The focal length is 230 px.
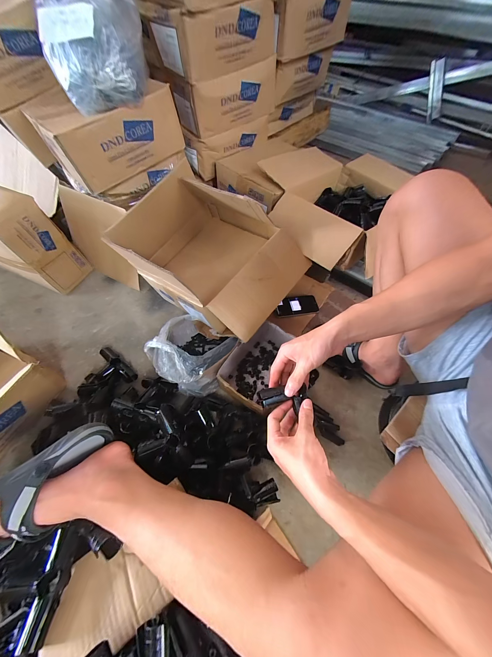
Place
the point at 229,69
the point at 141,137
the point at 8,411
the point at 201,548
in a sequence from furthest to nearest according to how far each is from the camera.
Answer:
the point at 229,69 > the point at 141,137 > the point at 8,411 > the point at 201,548

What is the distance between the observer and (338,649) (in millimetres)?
221

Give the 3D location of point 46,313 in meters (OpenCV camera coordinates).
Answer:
(-0.680, -0.049, 0.799)

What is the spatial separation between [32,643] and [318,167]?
121.5cm

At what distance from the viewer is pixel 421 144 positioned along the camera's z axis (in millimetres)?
1259

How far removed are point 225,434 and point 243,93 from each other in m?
1.03

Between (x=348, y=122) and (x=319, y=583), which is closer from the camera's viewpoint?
(x=319, y=583)

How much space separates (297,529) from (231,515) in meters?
0.23

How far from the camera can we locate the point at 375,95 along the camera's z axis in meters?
1.51

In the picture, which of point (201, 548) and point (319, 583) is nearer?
point (319, 583)

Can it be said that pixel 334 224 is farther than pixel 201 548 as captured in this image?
Yes

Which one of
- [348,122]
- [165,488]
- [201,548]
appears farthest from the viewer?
[348,122]

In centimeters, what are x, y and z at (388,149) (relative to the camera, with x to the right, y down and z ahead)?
(79.0, -99.1, 130.4)

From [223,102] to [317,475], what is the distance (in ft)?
3.34

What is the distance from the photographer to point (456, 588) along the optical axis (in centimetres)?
21.7

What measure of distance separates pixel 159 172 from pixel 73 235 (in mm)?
402

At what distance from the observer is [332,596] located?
0.833 feet

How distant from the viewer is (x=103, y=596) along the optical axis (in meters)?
0.35

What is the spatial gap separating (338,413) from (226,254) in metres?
0.56

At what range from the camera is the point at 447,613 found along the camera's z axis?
216 mm

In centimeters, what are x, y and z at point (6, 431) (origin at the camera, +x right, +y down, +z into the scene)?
(-55.2, 23.6, 54.2)

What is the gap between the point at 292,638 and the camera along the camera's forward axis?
0.776 ft

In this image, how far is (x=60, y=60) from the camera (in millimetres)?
519
